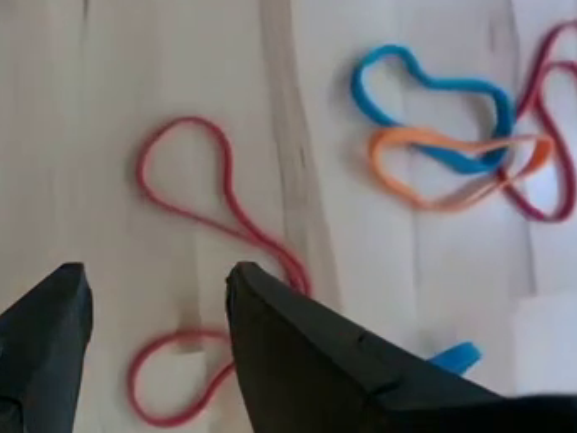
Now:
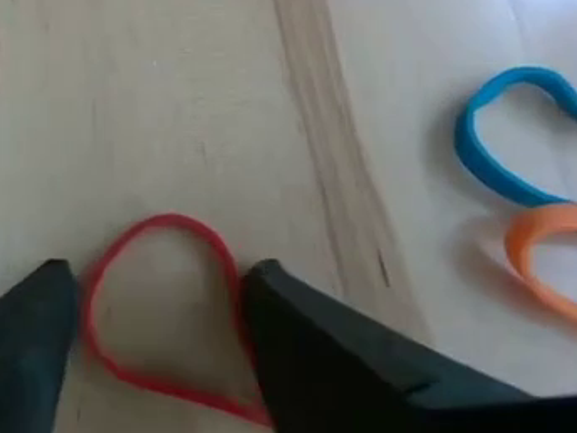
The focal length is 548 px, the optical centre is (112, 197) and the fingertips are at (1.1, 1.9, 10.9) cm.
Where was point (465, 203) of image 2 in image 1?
[350, 122]
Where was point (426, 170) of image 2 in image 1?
[332, 102]
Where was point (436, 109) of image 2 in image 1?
[342, 65]
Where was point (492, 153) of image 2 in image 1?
[369, 94]
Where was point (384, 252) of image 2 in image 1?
[304, 146]
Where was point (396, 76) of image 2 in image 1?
[325, 47]
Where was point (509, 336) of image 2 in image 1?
[362, 199]
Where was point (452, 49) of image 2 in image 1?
[356, 32]
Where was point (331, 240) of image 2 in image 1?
[275, 135]
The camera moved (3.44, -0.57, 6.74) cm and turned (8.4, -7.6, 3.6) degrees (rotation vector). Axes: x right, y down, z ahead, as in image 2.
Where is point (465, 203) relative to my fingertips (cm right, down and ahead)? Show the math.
In image 1: (350, 122)
Lens distortion: small
Without the rotation = (350, 122) rotated by (-8.4, 7.6, -3.6) degrees = (436, 183)
Shift in x = 436 - 465 = -29 px
Pixels from centre = 436 - 112 = 324 px
Depth = (focal length * move right - pixels from centre * move ahead) / shift = (548 * 3.44 - 324 * 6.74) / (-29) = (1885.12 - 2183.76) / (-29) = -298.64 / (-29) = 10.3 cm
Right of the camera = (x - centre x) * depth / focal length = (465 - 112) * 10.3 / 548 = 6.6 cm
Down from the camera = (y - centre y) * depth / focal length = (203 - 197) * 10.3 / 548 = 0.1 cm
From the fingertips = (right, down, depth) - fingertips = (6.6, 0.1, 10.3) - (1.1, 1.9, 10.9) = (5.5, -1.8, -0.6) cm
Would closing now pinch that exact spot? no
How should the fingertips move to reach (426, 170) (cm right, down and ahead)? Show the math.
In image 1: (332, 102)
Lens distortion: small, but the point shifts too little to triangulate reliably
Depth ≈ 9.8 cm
Right of the camera = (x - centre x) * depth / focal length = (426 - 112) * 9.8 / 548 = 5.6 cm
Down from the camera = (y - centre y) * depth / focal length = (170 - 197) * 9.8 / 548 = -0.5 cm
From the fingertips = (right, down, depth) - fingertips = (5.6, -0.5, 9.8) - (1.1, 1.9, 10.9) = (4.5, -2.4, -1.1) cm
Would closing now pinch that exact spot? no
